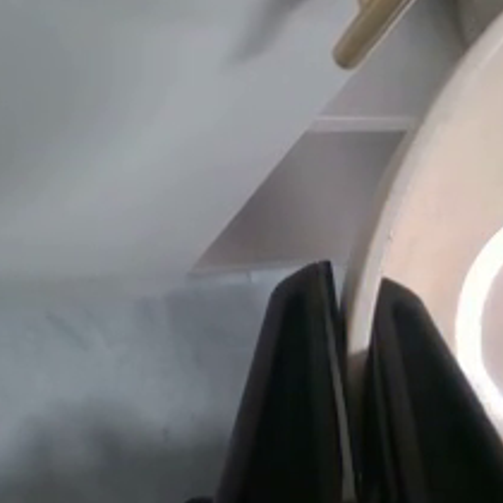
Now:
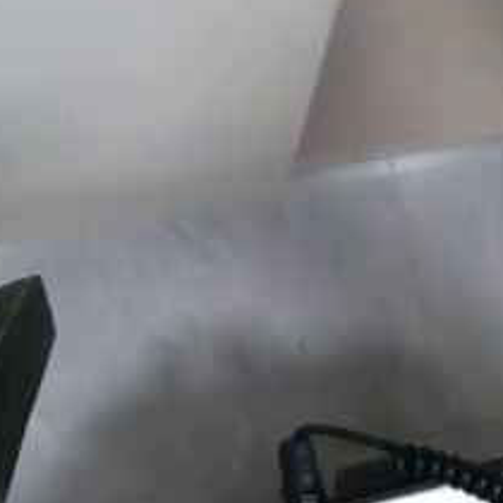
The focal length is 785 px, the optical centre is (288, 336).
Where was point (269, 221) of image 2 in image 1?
[141, 316]
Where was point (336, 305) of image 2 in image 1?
[198, 395]
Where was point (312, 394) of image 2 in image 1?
[173, 476]
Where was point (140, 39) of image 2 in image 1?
[125, 171]
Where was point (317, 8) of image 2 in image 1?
[262, 163]
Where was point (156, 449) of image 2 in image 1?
out of view
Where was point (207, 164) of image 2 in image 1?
[119, 266]
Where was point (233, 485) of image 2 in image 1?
out of view
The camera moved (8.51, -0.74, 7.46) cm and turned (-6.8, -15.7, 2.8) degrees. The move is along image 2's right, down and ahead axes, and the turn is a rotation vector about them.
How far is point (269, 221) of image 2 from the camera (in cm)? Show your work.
Same point in image 1: (141, 316)
Lens distortion: small
Corrected for the turn = (141, 316) rotated by (6.8, 15.7, -2.8) degrees = (355, 224)
Shift in x = 355 - 269 = 86 px
Pixels from centre = 355 - 288 = 67 px
Depth = (focal length · move right - pixels from centre · move ahead) / shift = (785 · 8.51 - 67 · 7.46) / 86 = (6680.35 - 499.82) / 86 = 6180.53 / 86 = 71.9 cm
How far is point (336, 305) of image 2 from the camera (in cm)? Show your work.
Same point in image 1: (198, 395)
Lens distortion: small
Corrected for the turn = (198, 395) rotated by (6.8, 15.7, -2.8) degrees = (415, 300)
Shift in x = 415 - 336 = 79 px
Pixels from centre = 415 - 288 = 127 px
Depth = (focal length · move right - pixels from centre · move ahead) / shift = (785 · 8.51 - 127 · 7.46) / 79 = (6680.35 - 947.42) / 79 = 5732.93 / 79 = 72.6 cm
